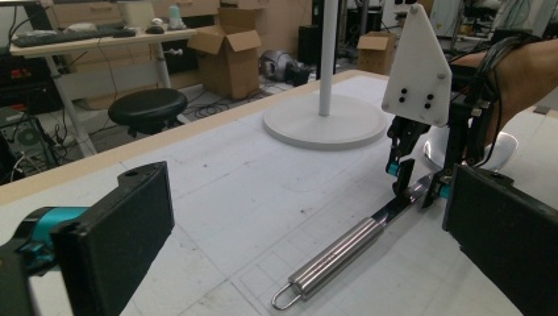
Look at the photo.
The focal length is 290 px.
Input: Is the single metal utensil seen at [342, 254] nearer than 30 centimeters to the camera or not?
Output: Yes.
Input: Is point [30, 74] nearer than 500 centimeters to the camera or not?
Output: Yes.
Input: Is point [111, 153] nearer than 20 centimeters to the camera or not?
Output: No.
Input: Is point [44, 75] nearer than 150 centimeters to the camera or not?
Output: No.
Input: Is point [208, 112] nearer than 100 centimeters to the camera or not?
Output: No.
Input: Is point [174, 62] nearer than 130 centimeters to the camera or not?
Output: No.
